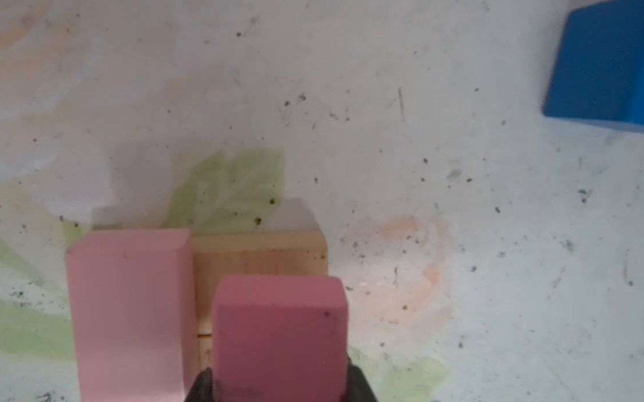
Seen from the camera, the paler pink brick at (x=129, y=349) lies at a depth of 9.8 cm.
The segment joining pixel (x=591, y=305) and the darker pink brick at (x=279, y=319) has a length of 12.1 cm.
The distance of the paler pink brick at (x=129, y=349) from pixel (x=478, y=41) is about 12.8 cm.
